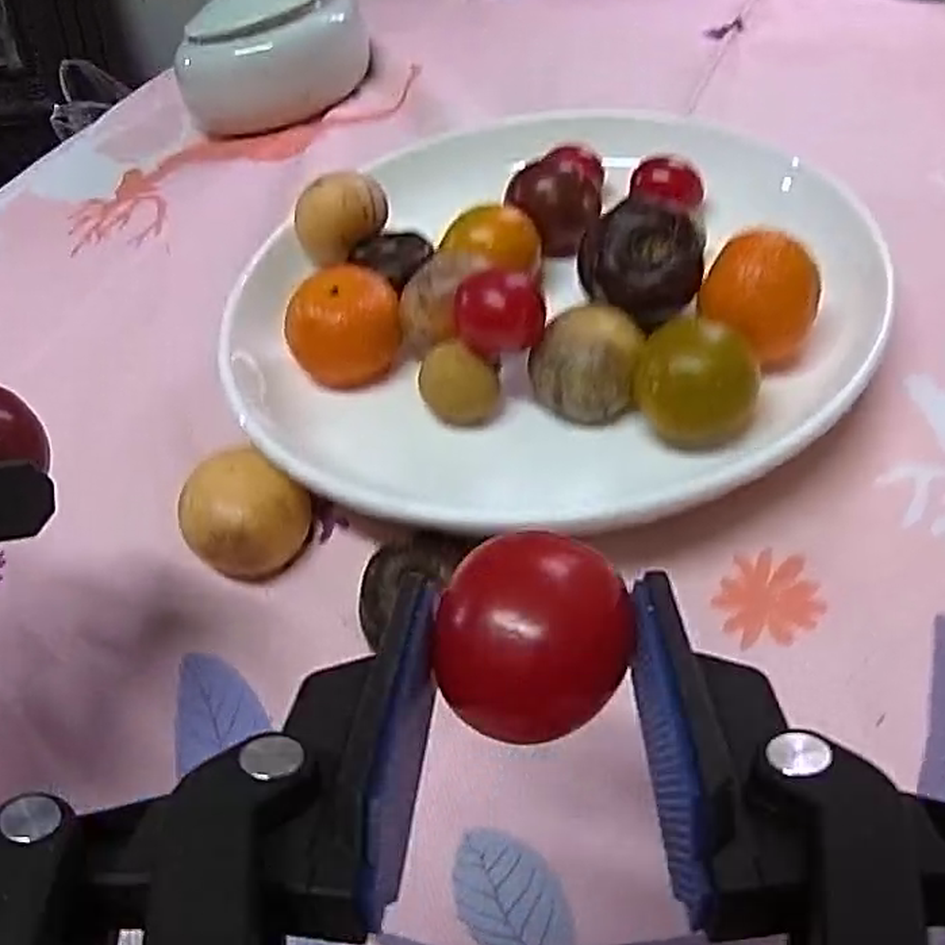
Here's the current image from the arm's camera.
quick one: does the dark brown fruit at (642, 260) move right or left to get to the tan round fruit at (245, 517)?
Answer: left
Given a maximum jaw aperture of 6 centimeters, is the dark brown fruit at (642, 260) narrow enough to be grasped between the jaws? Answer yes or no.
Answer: yes
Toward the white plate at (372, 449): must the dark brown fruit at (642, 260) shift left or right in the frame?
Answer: left
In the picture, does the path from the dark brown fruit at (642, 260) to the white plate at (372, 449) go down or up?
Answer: down
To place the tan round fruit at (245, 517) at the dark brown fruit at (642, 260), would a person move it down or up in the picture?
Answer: up
